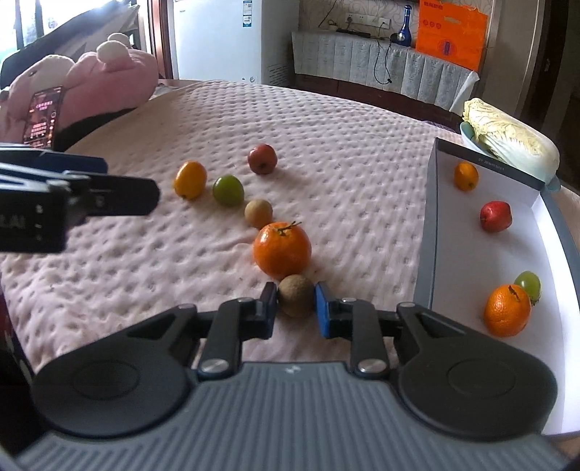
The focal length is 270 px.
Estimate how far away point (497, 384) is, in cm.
3.9
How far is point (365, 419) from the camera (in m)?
0.04
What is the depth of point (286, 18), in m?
1.54
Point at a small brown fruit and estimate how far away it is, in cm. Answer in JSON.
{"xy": [295, 295], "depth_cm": 13.5}
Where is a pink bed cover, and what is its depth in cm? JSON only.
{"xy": [344, 145], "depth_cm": 33.8}
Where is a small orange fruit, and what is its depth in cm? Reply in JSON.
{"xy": [466, 176], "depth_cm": 26.1}
